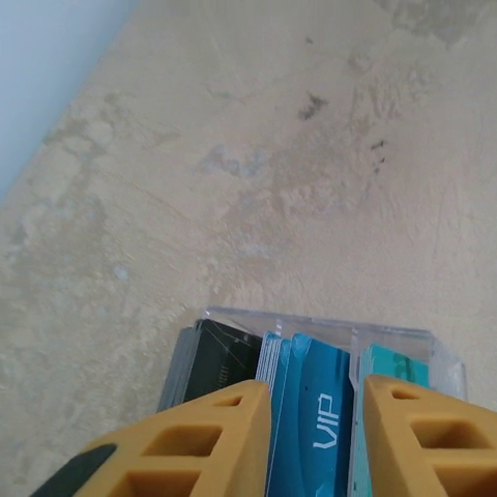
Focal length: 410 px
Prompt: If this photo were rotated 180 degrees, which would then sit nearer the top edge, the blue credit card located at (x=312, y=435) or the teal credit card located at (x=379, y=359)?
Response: the blue credit card

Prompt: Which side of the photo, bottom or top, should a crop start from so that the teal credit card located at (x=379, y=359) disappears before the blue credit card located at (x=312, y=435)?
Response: top

